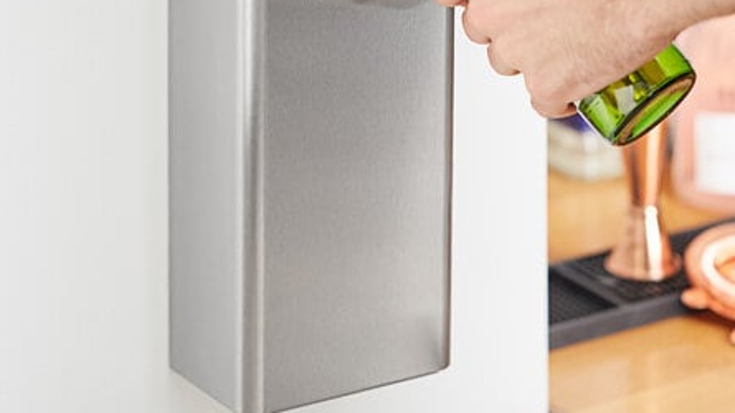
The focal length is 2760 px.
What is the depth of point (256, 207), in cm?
139.6
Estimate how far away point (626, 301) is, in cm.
174.6
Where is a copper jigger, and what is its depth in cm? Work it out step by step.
Location: (644, 213)
Edges: (641, 278), (649, 131)
Size in the image = √((649 − 641)² + (278 − 131)²) = 147 px
Actual size ≈ 9.6 cm
Depth = focal length × actual size ÷ size in the image = 2760 × 9.6 ÷ 147 = 180.2 cm
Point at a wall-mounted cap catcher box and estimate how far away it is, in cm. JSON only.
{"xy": [303, 88], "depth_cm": 139.3}
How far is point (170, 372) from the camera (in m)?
1.463
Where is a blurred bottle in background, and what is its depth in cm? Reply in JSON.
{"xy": [730, 90], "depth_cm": 191.2}
